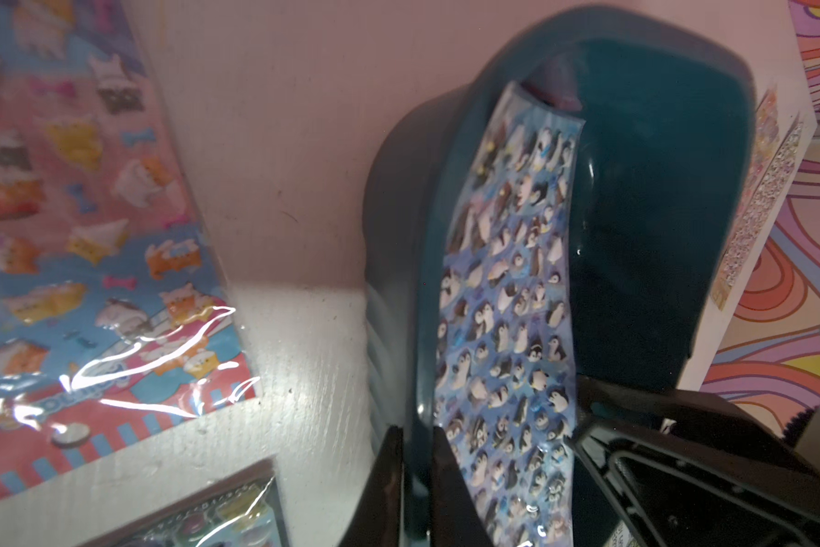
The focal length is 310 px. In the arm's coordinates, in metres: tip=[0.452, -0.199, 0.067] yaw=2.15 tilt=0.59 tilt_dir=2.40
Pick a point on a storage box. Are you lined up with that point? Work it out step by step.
Storage box: pixel (647, 202)
Spot straight below the gripper: (350, 362)
Offset right in the picture ~ 0.131 m
Offset up in the picture ~ 0.060 m
Picture right, in the arm's axes = (cos(yaw), sin(yaw)) = (cos(2.15), sin(2.15)) = (-0.547, 0.837)
Picture up, in the arm's axes = (-sin(yaw), cos(yaw)) = (-0.837, -0.547)
Move = offset right * picture right + offset up * picture up = 0.131 * (-0.547, 0.837) + 0.060 * (-0.837, -0.547) = (-0.122, 0.077) m
Target = tip + move = (0.452, -0.199) + (-0.122, 0.077) = (0.330, -0.122) m
Length of the move = sqrt((-0.122)**2 + 0.077**2) = 0.144 m
Lined up (within 0.02 m)? 0.144 >= 0.02, so no
